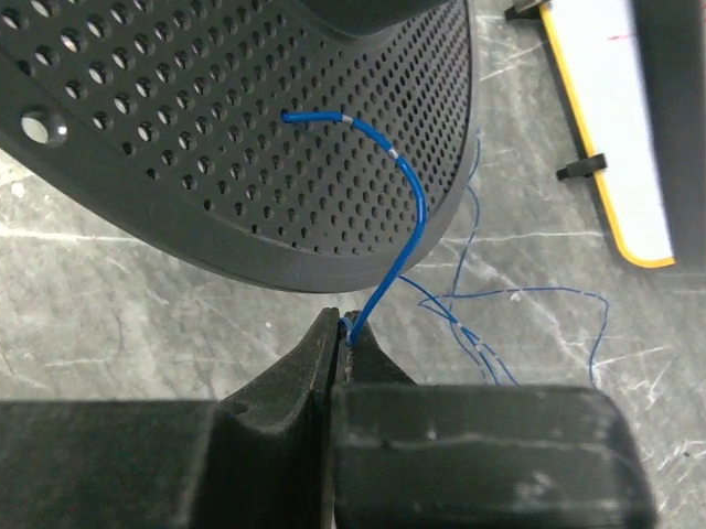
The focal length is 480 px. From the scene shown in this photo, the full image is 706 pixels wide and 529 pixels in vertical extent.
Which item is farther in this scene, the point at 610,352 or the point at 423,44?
the point at 610,352

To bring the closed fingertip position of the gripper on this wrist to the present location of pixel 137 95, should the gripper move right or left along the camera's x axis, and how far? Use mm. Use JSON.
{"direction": "left", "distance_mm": 29}

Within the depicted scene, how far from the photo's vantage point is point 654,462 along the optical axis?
0.428m

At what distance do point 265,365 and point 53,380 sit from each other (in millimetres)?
125

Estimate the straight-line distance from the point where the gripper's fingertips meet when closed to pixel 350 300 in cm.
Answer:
20.0

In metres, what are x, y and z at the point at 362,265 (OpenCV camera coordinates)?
(0.002, 0.000, 0.108)

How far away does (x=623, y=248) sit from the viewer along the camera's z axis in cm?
40.4

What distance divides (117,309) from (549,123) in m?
0.382

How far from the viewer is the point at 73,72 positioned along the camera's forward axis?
62mm

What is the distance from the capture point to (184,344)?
31.1 cm

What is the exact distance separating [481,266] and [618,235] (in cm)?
12.7

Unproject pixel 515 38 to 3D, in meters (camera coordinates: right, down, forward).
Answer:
(0.147, -0.204, 0.425)

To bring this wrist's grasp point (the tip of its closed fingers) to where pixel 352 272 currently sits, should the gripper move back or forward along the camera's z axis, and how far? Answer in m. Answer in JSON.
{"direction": "back", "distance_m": 0.045}

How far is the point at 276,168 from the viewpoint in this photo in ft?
0.300

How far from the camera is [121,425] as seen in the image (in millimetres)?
33

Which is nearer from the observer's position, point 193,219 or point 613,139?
point 193,219

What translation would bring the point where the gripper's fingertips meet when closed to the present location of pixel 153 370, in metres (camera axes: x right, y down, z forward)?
(-0.123, 0.049, 0.154)

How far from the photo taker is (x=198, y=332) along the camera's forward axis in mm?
314

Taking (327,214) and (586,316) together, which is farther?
(586,316)

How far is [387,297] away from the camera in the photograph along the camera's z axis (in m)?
0.359

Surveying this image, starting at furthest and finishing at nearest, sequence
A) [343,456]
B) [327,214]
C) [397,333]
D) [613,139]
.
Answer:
[613,139], [397,333], [327,214], [343,456]

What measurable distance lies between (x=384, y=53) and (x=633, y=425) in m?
0.435

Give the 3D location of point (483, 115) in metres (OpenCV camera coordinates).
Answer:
(0.112, -0.128, 0.405)

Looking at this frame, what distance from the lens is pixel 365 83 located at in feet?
0.390

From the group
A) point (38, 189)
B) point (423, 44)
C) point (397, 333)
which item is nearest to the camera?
point (423, 44)

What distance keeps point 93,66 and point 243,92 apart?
0.026 metres

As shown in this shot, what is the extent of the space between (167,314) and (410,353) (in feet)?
0.573
